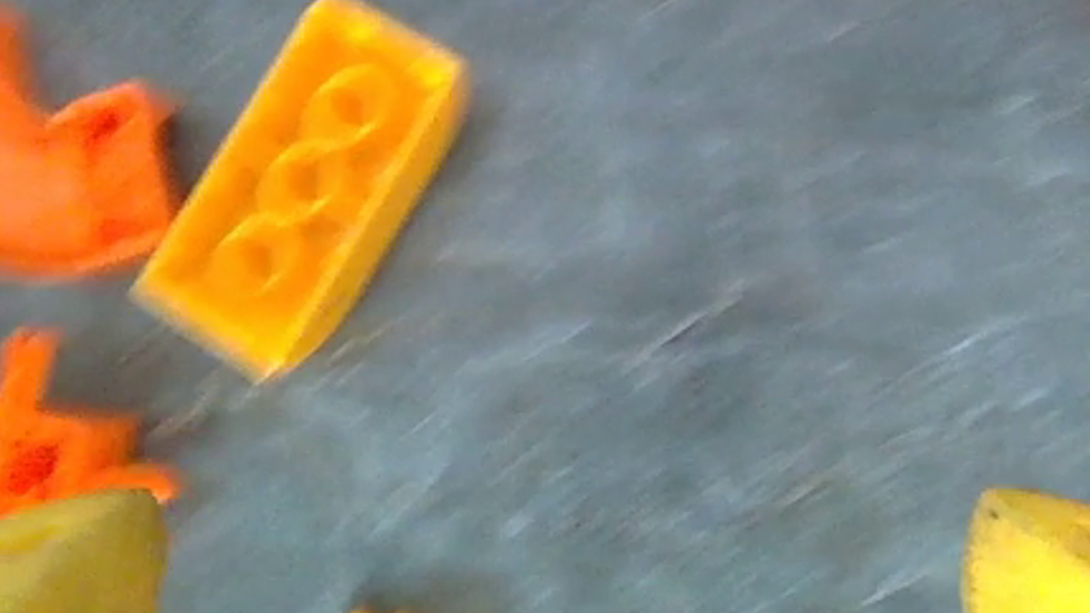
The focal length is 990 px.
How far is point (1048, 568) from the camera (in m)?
0.079
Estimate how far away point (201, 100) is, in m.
0.210
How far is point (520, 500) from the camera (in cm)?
18.7
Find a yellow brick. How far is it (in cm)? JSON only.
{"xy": [305, 178], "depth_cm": 18.5}
